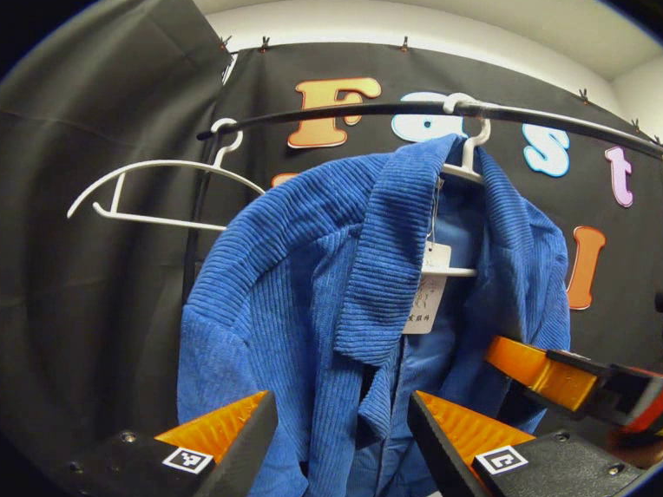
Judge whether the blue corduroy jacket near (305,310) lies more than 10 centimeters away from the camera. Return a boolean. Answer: true
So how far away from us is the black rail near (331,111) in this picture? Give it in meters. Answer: Depth: 0.283 meters.
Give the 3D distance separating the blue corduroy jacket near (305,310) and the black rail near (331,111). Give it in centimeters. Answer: Approximately 24.8 centimeters.
